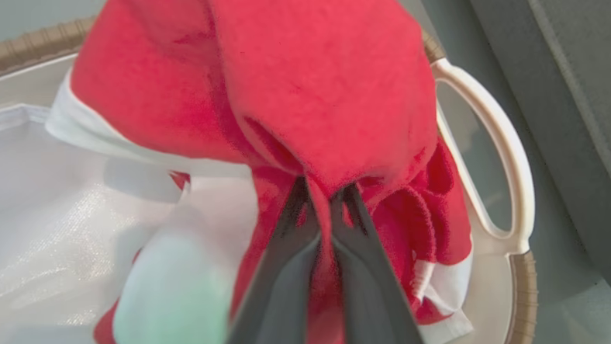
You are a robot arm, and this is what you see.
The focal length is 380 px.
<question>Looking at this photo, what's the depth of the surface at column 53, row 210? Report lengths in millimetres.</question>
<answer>I'd estimate 209 mm.</answer>
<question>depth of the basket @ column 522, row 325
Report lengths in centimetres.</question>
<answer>19.6 cm or so.</answer>
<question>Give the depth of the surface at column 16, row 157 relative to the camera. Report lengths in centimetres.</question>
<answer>Around 18.1 cm.</answer>
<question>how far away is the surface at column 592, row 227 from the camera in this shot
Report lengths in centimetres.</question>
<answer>Looks like 33.0 cm.</answer>
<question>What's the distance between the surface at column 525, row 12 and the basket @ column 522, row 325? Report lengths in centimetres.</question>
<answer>24.6 cm or so.</answer>
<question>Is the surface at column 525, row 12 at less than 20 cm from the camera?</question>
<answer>no</answer>
